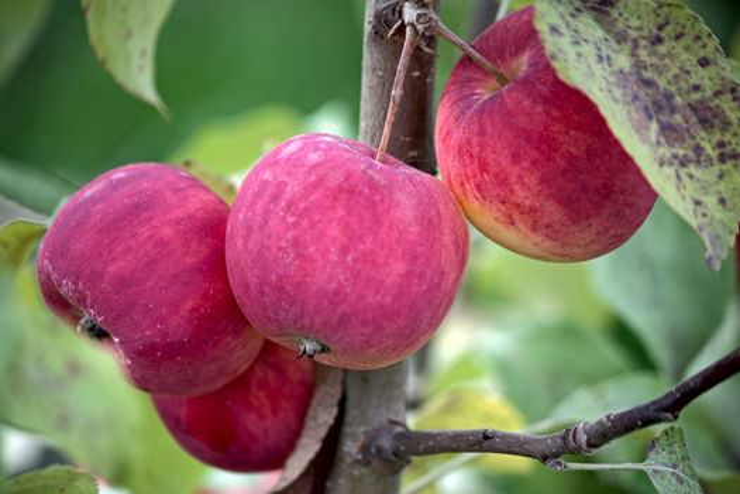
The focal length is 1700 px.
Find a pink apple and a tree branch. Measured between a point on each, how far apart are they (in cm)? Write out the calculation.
Pink apple: pixel (534, 154), depth: about 42.5 cm
Tree branch: pixel (554, 442), depth: about 41.7 cm
Gap across the image: about 7.1 cm
Depth gap = 42.5 - 41.7 = 0.8 cm
Distance = sqrt(gap across the image^2 + depth gap^2) = sqrt(7.1^2 + 0.8^2) = 7.1 cm
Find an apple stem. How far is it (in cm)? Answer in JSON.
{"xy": [396, 89], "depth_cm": 42.6}
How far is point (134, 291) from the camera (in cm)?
45.0
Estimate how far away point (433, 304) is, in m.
0.425
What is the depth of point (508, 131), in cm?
42.8
